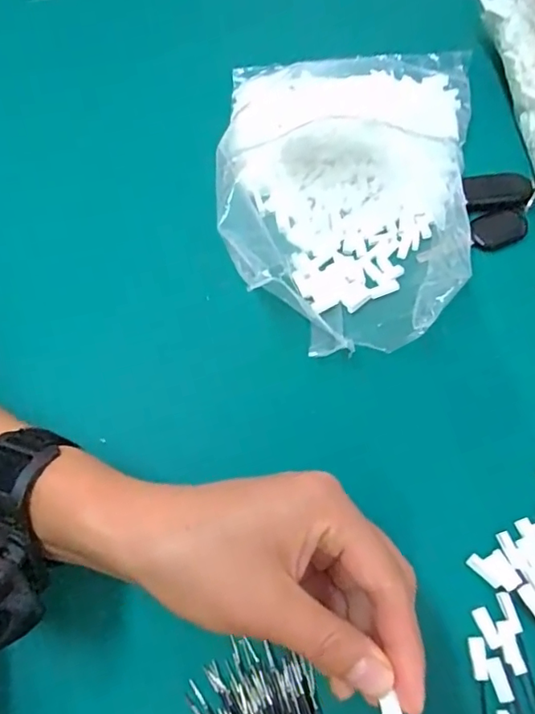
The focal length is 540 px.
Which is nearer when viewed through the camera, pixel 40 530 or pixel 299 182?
pixel 40 530

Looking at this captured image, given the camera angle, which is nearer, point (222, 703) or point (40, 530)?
point (40, 530)

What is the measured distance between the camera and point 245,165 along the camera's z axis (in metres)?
0.41

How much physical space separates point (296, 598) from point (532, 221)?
32.5 centimetres

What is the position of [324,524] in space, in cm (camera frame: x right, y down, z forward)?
(2.2, 6.4, 20.4)

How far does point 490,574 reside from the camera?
0.29 m

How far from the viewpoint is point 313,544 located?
8.06 inches

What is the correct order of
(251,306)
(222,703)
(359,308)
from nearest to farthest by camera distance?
(222,703) → (359,308) → (251,306)

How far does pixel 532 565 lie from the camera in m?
0.29

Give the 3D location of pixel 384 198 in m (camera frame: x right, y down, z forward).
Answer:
(0.084, -0.114, 0.398)

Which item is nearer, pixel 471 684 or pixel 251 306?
pixel 471 684

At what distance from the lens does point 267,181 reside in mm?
399

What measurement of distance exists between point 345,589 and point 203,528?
0.07 m

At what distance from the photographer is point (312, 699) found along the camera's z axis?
262 millimetres

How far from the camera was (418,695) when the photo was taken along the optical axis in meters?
0.19

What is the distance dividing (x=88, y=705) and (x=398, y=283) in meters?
0.30

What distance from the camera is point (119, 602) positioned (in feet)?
0.89

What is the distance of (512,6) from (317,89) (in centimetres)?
16.8

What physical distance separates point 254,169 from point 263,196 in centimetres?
2.7

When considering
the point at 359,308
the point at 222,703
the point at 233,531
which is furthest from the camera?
the point at 359,308

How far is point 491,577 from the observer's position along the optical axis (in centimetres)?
28.8

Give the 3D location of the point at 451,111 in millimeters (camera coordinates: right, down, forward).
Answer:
(144, -192, 435)

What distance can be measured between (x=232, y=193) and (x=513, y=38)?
274 mm
